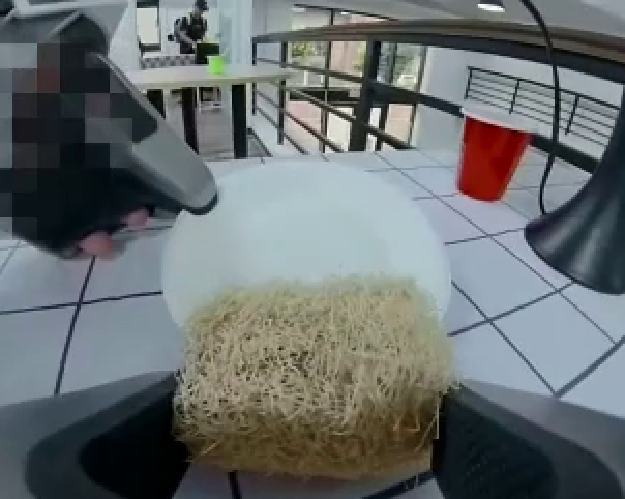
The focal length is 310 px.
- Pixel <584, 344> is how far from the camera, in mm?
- 137 mm.
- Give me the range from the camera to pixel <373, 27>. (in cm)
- 102.1 cm.
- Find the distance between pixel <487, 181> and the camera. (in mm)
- 261 mm.
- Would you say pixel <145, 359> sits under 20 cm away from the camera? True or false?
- True.
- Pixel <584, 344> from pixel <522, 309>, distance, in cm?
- 4.1 cm.
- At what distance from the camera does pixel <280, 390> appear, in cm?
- 7.0 cm.
